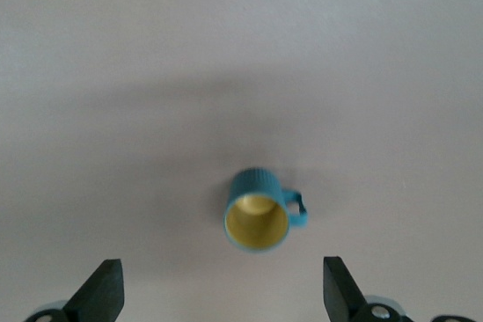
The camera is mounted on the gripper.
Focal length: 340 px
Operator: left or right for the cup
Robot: Pretty sure it's right.
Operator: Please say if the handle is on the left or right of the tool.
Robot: Looks like right.
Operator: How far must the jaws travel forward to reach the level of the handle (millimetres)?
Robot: 306 millimeters along the approach axis.
